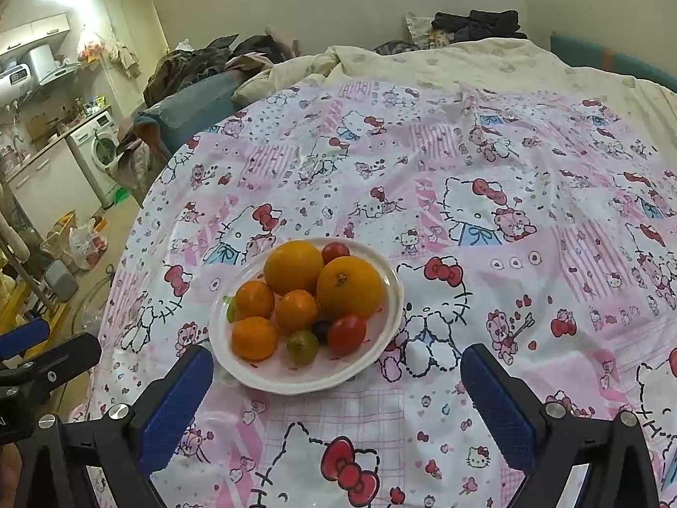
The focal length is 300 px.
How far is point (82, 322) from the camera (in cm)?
110.7
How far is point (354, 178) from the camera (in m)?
0.459
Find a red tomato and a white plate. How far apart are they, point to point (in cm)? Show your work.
Red tomato: at (347, 332), depth ~ 25.8 cm
White plate: at (273, 374), depth ~ 25.7 cm
Gap in the image plane ~ 7.8 cm
Depth gap = 25.8 - 25.7 = 0.1 cm
Total distance = sqrt(gap in the image plane**2 + depth gap**2) = sqrt(7.8**2 + 0.1**2) = 7.8 cm
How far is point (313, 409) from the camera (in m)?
0.232
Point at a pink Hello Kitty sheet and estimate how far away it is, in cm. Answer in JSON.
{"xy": [535, 233], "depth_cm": 28.8}
